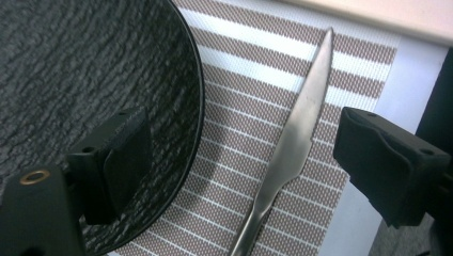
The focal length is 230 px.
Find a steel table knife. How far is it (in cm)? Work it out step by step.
Pixel: (296, 139)
Endpoints: (279, 141), (308, 153)
Size in the image = √((308 - 279)² + (153 - 141)²) = 31 px
Real size ≈ 2.0 cm
Distance from the camera = focal length × real size / size in the image = 230 × 2.0 / 31 = 14.8 cm
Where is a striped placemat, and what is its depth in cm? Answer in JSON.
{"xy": [240, 91], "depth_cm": 16.0}
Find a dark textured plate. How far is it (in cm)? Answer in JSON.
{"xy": [80, 80], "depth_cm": 17.6}
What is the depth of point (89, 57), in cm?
17.6
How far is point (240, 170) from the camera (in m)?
0.157
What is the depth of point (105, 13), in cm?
17.0
